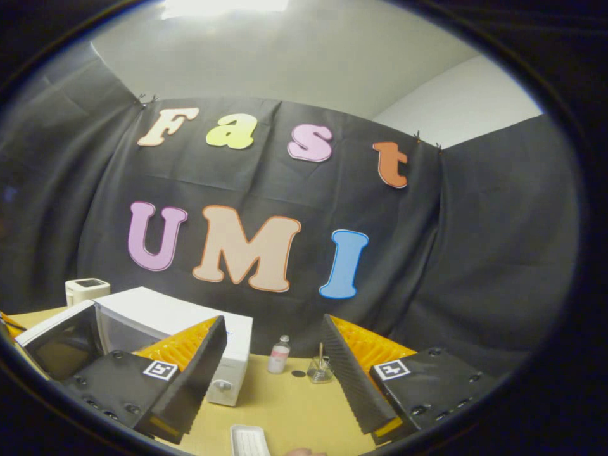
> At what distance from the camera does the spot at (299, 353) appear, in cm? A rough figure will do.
71 centimeters
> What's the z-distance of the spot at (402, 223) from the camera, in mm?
875 millimeters
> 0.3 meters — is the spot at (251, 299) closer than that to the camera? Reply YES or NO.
NO
